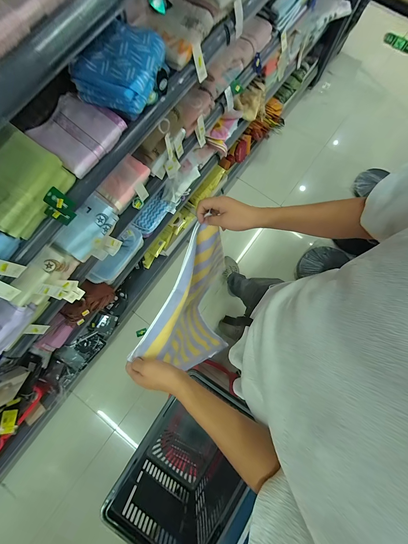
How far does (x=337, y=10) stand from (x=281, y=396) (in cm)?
221.5

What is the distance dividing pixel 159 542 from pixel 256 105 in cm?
189.0

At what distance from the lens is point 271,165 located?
1681 millimetres

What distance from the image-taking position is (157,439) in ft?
2.979

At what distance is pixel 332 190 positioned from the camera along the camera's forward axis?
5.735 feet

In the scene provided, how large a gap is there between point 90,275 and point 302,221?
88.9 centimetres

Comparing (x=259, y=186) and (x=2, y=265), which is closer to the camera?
(x=2, y=265)

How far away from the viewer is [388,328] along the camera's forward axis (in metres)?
0.197

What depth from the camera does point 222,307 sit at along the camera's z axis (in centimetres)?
155.3

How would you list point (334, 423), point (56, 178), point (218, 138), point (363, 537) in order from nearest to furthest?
point (363, 537), point (334, 423), point (56, 178), point (218, 138)

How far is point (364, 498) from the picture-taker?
159mm

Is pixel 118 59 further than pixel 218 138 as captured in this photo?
No

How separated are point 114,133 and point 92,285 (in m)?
0.658

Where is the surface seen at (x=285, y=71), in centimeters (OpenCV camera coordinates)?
(48.6, -120.2, 128.1)

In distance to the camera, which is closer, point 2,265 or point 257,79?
point 2,265

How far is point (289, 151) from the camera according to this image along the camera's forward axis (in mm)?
1661

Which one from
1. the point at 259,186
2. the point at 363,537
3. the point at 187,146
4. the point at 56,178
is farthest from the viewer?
the point at 259,186

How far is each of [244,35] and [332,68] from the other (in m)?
1.685

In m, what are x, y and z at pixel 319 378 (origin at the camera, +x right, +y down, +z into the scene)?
(0.130, 0.120, 0.241)

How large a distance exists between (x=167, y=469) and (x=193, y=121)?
1.384 m

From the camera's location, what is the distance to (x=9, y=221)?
0.441 m

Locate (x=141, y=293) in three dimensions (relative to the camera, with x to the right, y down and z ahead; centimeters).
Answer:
(-41.0, 13.9, 141.2)

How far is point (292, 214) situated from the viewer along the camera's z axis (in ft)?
1.331
